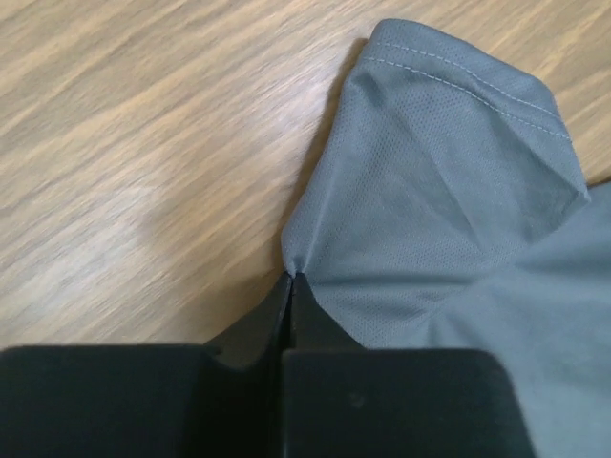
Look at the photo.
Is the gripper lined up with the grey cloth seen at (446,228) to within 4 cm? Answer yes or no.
no

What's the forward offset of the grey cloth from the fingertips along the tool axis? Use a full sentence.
In the gripper's forward direction, the gap from the tips to the grey cloth measures 2.2 cm.

